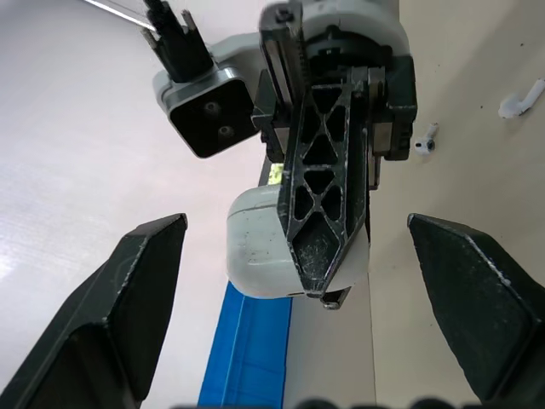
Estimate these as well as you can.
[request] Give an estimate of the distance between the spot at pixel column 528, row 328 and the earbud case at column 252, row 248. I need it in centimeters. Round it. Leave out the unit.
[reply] 7
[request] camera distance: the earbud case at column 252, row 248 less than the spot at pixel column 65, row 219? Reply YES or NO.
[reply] YES.
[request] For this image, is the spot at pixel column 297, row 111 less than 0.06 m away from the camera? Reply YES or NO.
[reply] NO.
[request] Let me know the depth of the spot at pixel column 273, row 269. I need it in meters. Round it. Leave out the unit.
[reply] 0.10
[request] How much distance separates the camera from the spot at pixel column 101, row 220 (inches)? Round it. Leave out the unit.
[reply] 33
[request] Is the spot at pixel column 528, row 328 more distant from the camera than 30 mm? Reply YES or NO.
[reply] YES.
